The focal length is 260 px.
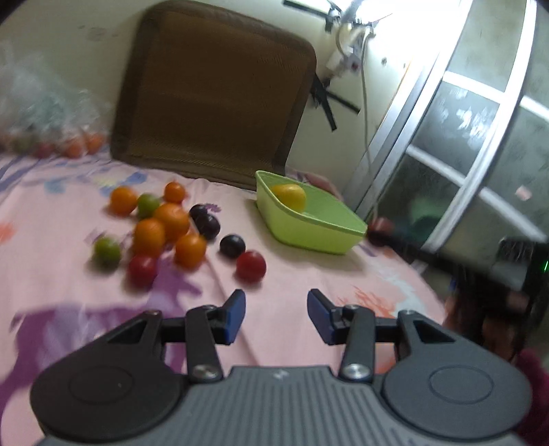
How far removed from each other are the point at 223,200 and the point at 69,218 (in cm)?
23.7

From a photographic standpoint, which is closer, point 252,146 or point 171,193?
point 171,193

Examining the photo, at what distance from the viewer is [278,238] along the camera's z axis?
0.354 m

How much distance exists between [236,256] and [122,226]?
130 millimetres

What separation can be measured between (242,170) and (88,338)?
1.500 ft

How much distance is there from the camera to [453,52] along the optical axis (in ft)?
1.618

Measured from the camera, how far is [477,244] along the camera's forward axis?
1.509 ft

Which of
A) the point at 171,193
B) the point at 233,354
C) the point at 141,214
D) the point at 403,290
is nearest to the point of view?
the point at 233,354

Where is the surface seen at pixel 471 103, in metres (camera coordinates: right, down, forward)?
(0.527, -0.363, 0.485)

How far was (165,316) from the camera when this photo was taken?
0.173 m

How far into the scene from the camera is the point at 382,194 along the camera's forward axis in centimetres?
73.6

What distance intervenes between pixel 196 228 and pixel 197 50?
344 mm

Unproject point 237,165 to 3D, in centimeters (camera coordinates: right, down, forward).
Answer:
(-9.1, -15.1, 53.1)

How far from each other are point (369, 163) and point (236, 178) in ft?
1.426

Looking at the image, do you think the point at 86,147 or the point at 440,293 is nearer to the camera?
the point at 86,147

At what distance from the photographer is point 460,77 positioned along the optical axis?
0.496 meters

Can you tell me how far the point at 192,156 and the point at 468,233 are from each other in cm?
63.8

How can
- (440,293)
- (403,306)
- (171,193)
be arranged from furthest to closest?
(440,293), (403,306), (171,193)

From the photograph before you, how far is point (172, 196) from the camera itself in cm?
31.0

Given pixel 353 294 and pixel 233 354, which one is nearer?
pixel 233 354

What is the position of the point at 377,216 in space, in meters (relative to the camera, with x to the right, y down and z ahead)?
(0.302, -0.057, 0.750)

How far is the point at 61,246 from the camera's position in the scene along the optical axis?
6.54 inches

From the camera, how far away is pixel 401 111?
2.076ft
